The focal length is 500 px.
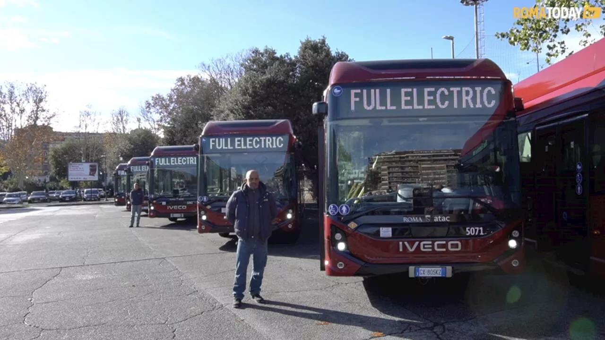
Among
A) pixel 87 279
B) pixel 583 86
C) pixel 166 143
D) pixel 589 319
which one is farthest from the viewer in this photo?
pixel 166 143

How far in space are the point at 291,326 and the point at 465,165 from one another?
2.84 m

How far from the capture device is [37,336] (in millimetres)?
5551

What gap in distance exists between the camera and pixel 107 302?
7.00 m

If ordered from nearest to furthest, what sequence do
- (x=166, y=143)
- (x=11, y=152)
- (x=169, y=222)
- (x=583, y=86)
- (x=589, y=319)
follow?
(x=589, y=319)
(x=583, y=86)
(x=169, y=222)
(x=166, y=143)
(x=11, y=152)

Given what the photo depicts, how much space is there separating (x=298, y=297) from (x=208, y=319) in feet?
4.86

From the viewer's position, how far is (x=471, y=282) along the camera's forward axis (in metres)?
7.81

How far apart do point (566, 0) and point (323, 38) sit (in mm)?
12051

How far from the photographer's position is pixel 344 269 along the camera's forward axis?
6207mm

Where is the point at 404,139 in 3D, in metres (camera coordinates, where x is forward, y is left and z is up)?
(6.30, -1.27, 0.39)

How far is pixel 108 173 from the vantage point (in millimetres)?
76188

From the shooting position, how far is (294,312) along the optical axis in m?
6.33

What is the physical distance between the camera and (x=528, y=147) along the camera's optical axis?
8.80m

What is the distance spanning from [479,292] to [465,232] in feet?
5.38

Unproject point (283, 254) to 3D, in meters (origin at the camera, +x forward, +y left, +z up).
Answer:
(11.36, 0.42, -1.91)

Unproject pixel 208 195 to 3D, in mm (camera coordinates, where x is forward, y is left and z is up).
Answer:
(12023, 2235, -614)

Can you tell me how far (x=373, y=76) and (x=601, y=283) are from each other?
4.63 metres

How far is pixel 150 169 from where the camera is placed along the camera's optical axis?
19.2 metres

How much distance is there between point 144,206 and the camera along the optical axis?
2761 cm

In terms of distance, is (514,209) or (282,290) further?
(282,290)

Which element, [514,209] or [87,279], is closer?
[514,209]

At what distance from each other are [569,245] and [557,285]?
759 mm

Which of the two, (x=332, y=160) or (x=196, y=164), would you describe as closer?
(x=332, y=160)
